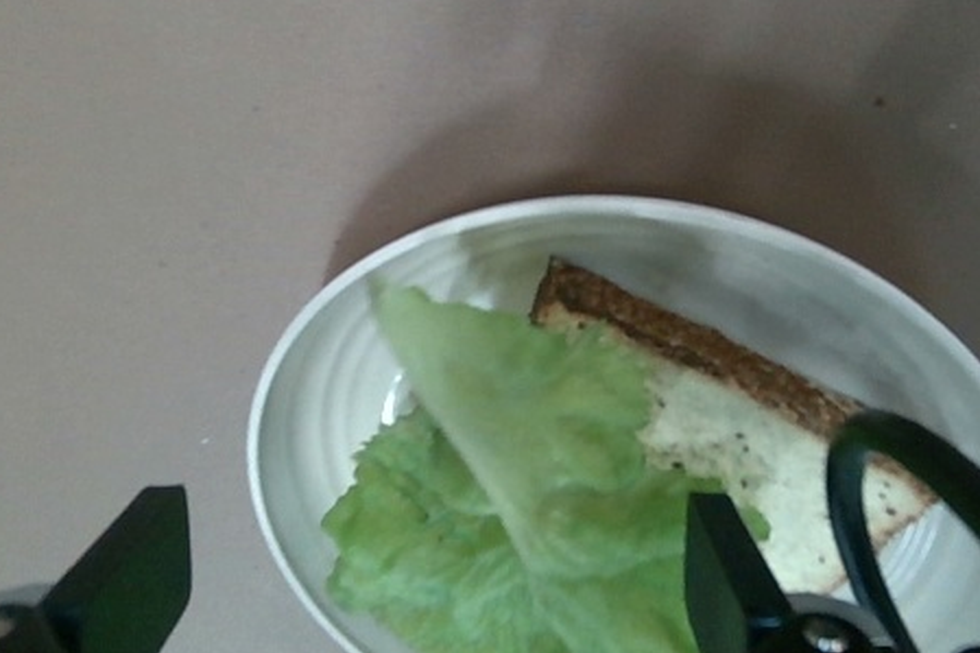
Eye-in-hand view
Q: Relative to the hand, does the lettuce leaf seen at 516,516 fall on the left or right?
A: Right.
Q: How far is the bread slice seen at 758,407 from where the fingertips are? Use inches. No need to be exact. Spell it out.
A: Three inches.
